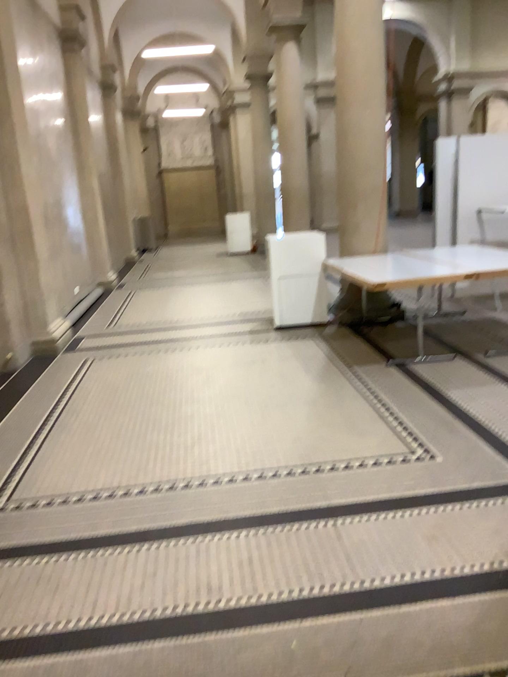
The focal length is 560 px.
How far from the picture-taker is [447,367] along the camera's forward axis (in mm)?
4730

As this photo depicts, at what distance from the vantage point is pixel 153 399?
449 cm

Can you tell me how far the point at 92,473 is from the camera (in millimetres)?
3311

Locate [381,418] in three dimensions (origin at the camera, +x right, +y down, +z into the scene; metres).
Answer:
(0.87, 0.59, 3.83)

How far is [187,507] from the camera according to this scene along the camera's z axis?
2.87 metres

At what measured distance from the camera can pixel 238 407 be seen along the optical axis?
13.8 feet

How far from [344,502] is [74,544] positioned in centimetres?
130

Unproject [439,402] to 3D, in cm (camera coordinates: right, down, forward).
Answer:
(133, 51, 402)

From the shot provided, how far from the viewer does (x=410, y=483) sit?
115 inches

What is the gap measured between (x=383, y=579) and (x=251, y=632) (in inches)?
22.6

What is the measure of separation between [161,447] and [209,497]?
29.6 inches

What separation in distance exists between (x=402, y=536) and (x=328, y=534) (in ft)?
1.07

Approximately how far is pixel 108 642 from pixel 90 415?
2.40 m

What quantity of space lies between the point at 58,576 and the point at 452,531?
1.73 metres

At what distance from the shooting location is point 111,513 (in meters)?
2.87

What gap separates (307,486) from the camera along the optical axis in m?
2.99

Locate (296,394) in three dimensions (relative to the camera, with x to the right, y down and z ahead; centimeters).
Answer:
(34, 49, 441)

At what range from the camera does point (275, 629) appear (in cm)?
201
